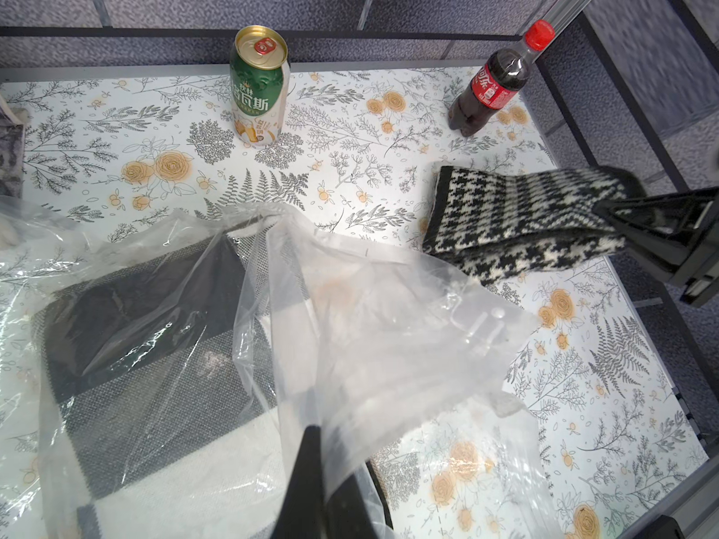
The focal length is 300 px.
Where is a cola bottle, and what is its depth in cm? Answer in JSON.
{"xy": [499, 79], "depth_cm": 42.2}
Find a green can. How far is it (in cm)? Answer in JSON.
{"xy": [260, 53], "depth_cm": 31.0}
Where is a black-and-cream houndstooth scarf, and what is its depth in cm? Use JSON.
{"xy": [508, 225], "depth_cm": 36.2}
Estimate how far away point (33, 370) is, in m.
0.280
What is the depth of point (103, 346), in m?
0.262
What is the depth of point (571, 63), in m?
0.582
